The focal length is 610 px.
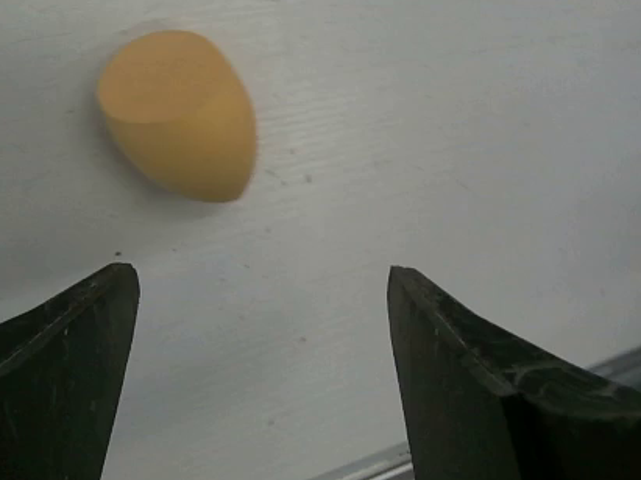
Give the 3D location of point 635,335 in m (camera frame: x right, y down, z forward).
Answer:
(0.160, 0.049, 0.323)

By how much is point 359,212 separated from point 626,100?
0.13 meters

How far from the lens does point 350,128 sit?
0.22 metres

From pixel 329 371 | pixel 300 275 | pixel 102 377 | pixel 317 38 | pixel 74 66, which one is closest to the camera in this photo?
pixel 102 377

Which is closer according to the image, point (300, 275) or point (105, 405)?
point (105, 405)

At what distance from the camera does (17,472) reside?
0.276 ft

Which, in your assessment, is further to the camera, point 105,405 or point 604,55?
point 604,55

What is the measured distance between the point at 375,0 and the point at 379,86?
30mm

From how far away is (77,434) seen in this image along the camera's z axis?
0.11 m

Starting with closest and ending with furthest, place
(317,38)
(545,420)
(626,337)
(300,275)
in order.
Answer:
(545,420) → (317,38) → (300,275) → (626,337)

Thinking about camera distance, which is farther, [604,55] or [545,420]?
[604,55]

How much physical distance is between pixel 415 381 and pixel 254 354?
0.13 m

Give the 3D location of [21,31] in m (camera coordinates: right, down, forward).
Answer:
(-0.087, -0.060, 0.169)

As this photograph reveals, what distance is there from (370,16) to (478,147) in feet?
0.23

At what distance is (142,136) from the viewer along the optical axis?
0.16 meters

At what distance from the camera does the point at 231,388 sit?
0.24 m

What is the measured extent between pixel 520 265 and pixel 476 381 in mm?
205

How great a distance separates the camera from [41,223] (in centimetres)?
19.0

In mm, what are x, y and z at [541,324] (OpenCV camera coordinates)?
(103, 39, 294)

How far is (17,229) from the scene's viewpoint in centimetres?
18.7

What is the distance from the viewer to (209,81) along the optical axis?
6.51 inches

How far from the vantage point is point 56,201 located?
7.44 inches

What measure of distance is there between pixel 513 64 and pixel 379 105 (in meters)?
0.06
